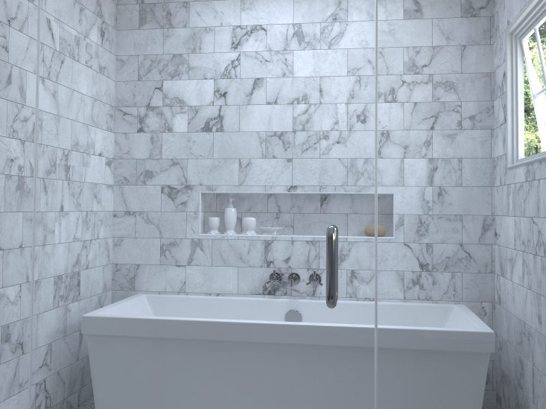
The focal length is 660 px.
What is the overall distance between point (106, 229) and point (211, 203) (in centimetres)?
93

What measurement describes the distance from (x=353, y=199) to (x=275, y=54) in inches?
63.0

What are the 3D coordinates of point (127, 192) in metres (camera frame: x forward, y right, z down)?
(5.86, -1.31, -0.11)

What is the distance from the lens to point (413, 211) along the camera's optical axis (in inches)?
225

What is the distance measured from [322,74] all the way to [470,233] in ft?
6.44

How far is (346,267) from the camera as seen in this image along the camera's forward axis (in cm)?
552

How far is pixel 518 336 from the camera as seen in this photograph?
16.3 ft

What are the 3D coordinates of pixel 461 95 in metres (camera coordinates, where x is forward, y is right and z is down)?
(6.09, 1.73, -1.00)

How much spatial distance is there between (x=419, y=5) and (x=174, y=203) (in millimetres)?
3030

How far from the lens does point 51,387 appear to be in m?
4.68

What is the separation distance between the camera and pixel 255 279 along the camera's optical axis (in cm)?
549

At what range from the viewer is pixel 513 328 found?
5.07 m

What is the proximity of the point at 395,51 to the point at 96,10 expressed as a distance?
287 centimetres

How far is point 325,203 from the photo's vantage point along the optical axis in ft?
19.1

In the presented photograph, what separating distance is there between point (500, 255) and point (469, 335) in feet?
3.56

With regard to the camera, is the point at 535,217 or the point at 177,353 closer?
the point at 177,353

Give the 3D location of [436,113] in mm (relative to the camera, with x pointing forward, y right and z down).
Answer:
(6035, 1486, -827)

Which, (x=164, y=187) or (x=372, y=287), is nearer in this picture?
(x=372, y=287)

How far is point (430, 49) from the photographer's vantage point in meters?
6.23

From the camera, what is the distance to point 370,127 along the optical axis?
599cm

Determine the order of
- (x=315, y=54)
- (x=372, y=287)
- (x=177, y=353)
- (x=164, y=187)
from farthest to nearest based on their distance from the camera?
(x=315, y=54) > (x=164, y=187) > (x=372, y=287) > (x=177, y=353)

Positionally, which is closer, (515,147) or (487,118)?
(515,147)

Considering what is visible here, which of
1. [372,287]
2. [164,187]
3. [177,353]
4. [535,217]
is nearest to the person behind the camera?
[177,353]
